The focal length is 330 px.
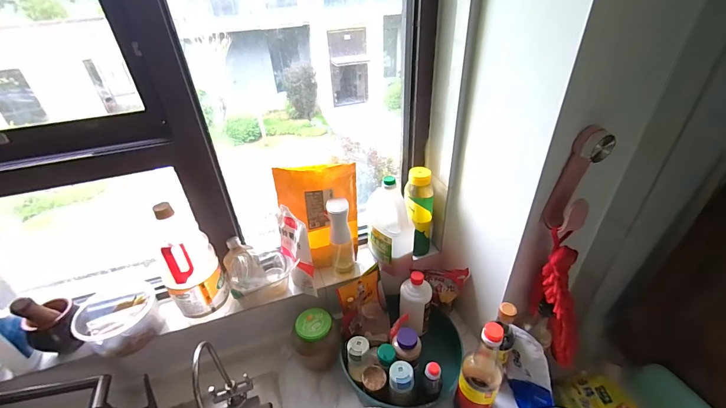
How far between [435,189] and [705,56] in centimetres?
51.0

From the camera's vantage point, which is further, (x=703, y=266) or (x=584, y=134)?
(x=703, y=266)

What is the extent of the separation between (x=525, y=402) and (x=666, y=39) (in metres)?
0.739

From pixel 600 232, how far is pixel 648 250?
0.493ft

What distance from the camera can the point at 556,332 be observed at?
26.37 inches

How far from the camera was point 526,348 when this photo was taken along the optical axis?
0.692 meters

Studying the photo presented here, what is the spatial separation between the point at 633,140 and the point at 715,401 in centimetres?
58.1

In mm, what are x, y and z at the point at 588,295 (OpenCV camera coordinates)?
(526, 214, 767)

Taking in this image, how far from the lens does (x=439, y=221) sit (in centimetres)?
86.6

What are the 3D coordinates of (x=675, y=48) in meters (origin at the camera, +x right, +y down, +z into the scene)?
(0.485, -0.242, 0.511)

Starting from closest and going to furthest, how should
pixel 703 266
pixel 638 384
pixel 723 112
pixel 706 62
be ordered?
pixel 706 62
pixel 723 112
pixel 703 266
pixel 638 384

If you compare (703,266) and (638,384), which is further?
(638,384)

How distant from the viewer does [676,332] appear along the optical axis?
0.719 m

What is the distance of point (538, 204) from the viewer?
574 millimetres

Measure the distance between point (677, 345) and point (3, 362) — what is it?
1.411 meters

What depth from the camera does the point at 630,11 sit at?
53.7 centimetres

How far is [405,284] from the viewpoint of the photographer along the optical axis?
802 millimetres

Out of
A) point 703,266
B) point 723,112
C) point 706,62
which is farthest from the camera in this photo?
point 703,266

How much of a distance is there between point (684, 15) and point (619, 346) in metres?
0.733

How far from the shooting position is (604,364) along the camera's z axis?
732 millimetres

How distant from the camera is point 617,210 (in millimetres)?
655

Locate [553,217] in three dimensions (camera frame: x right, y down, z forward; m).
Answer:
(0.347, 0.025, 0.598)

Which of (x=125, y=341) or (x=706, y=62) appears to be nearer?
(x=706, y=62)
